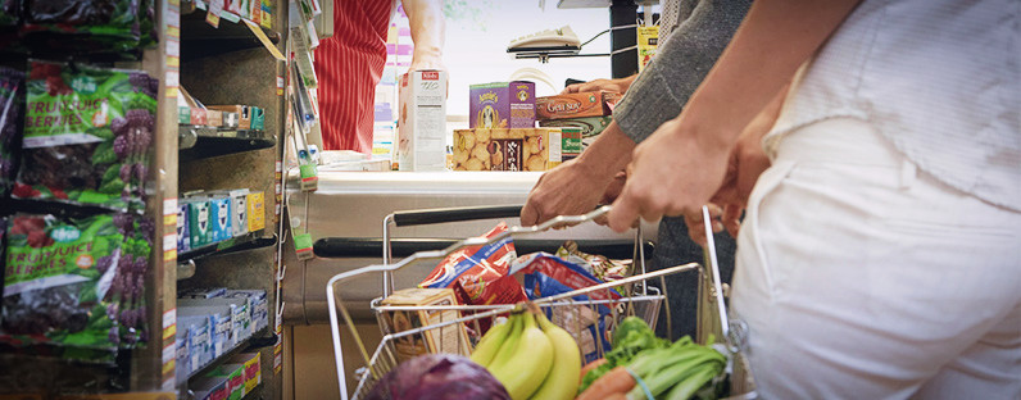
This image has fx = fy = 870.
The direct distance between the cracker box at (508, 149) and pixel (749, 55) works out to 107.9 centimetres.
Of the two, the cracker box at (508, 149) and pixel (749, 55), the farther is the cracker box at (508, 149).
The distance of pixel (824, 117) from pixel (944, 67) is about 9.4 centimetres.
